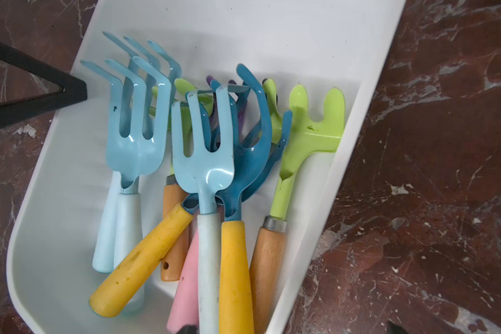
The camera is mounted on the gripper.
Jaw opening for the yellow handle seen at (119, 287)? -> I'd put it at 2.2 centimeters.
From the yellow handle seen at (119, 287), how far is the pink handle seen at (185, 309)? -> It's about 5.1 centimeters.
